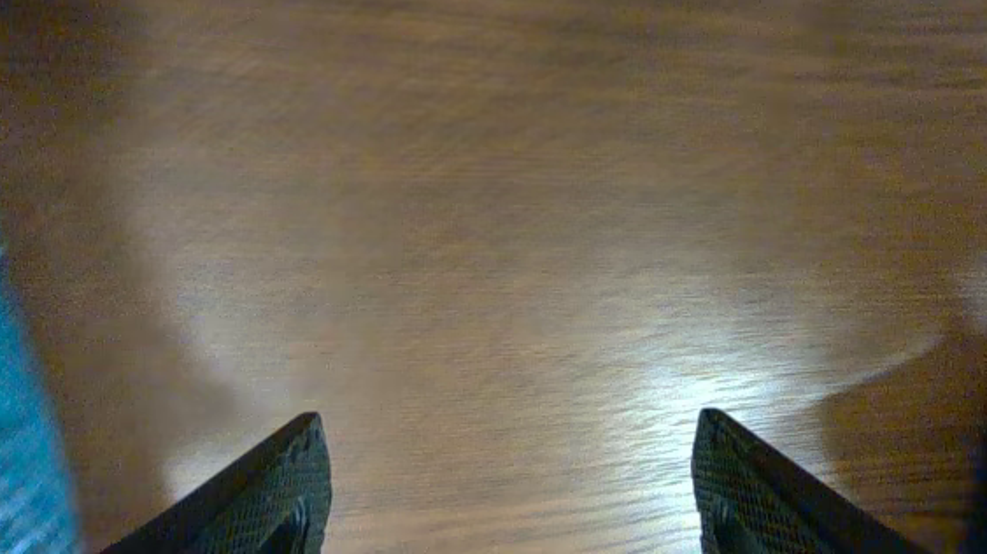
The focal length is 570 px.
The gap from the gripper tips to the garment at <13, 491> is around 0.140 metres.
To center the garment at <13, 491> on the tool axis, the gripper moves 0.128 metres to the left and 0.050 metres down.
